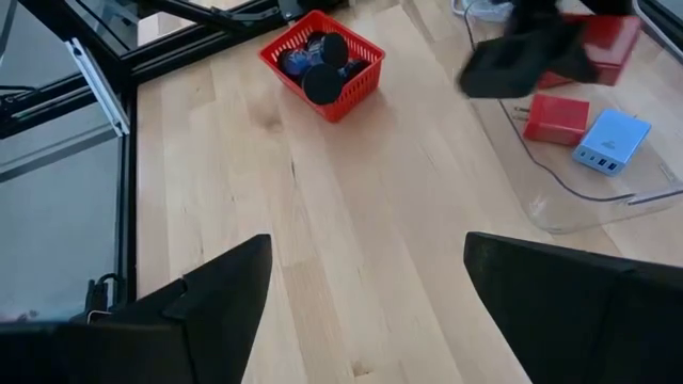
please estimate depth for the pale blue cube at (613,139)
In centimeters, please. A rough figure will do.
35 centimeters
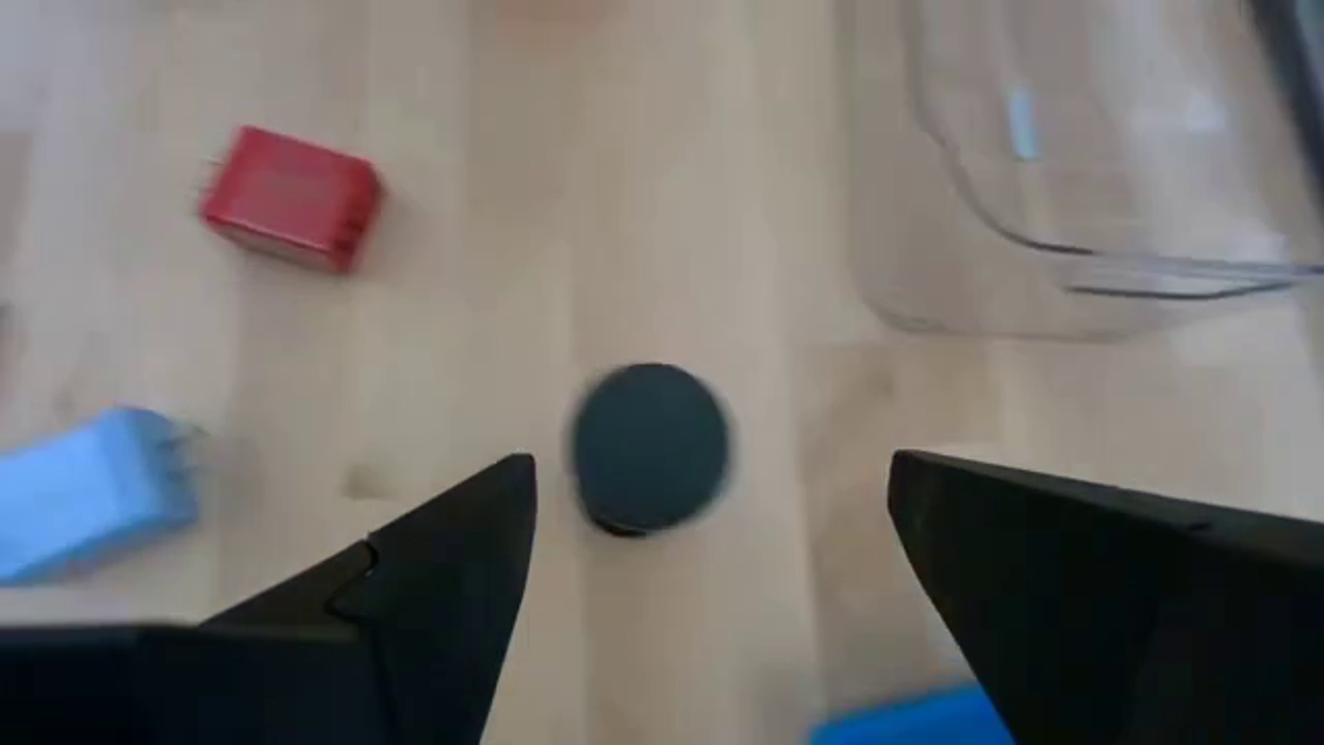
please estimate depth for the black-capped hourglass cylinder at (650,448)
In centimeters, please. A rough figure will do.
18 centimeters
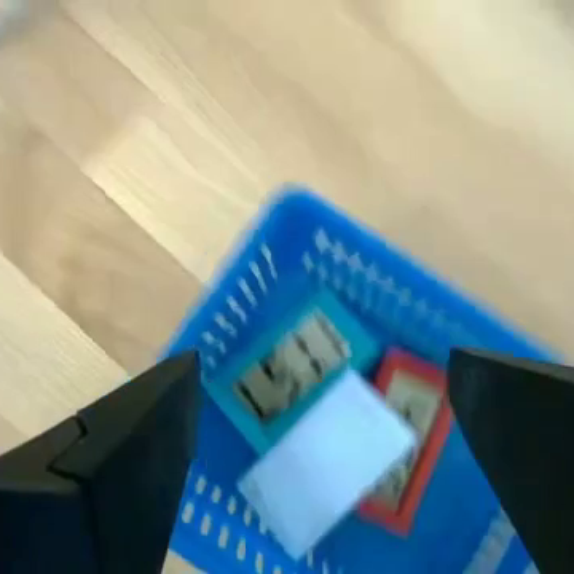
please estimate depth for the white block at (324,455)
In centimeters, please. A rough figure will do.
19 centimeters
